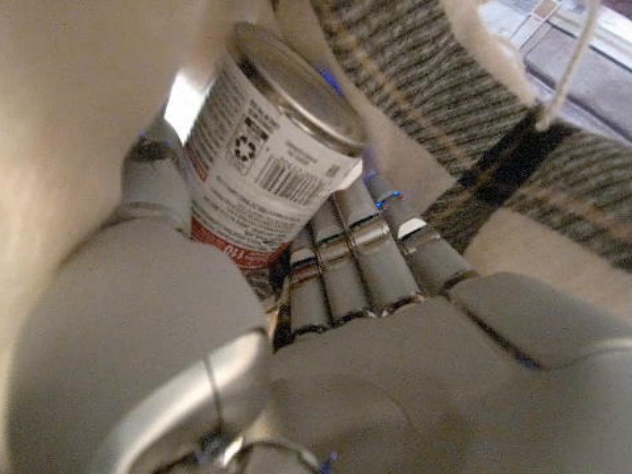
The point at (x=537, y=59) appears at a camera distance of 44.0 centimetres.
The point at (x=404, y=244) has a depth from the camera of 10.7 centimetres.
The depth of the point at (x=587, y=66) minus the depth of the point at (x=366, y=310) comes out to 30.6 centimetres.
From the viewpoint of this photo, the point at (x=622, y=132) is 37.1 centimetres away.
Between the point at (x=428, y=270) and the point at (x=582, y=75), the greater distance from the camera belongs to the point at (x=582, y=75).
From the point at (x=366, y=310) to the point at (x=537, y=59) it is 52.4 centimetres.
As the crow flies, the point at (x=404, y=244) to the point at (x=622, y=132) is 44.0 centimetres.
